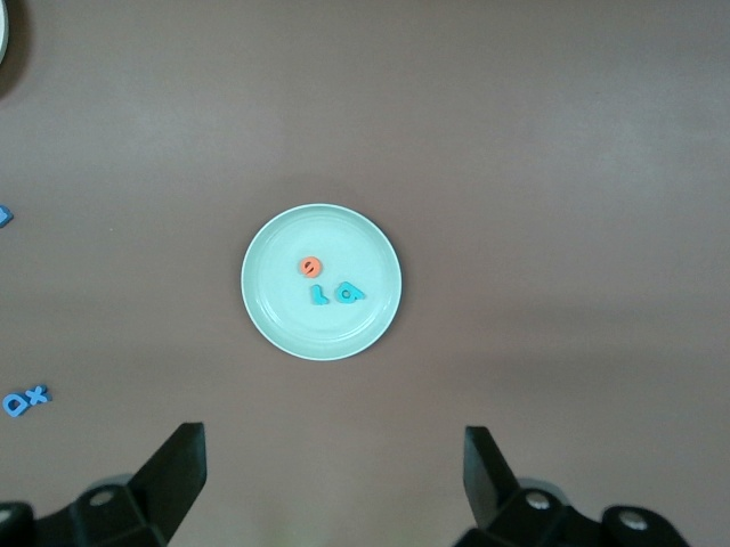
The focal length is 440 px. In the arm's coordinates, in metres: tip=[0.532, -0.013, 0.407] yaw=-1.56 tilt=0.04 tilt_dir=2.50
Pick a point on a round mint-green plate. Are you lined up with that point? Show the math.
Round mint-green plate: at (327, 316)
Going straight down, the gripper lands at: (364, 275)
Error right in the image ~ -0.048 m
Error up in the image ~ -0.053 m
Image right, in the arm's axes = (cos(yaw), sin(yaw)) = (cos(-1.56), sin(-1.56)) = (0.011, -1.000)
Image up, in the arm's axes = (-sin(yaw), cos(yaw)) = (1.000, 0.011)
Move = error right * image right + error up * image up = -0.048 * (0.011, -1.000) + (-0.053) * (1.000, 0.011) = (-0.054, 0.047) m
Goal = tip + move = (0.532, -0.013) + (-0.054, 0.047) = (0.478, 0.034) m
Length of the move = sqrt((-0.054)**2 + 0.047**2) = 0.072 m
Lined up (within 0.02 m)? 0.072 >= 0.02, so no
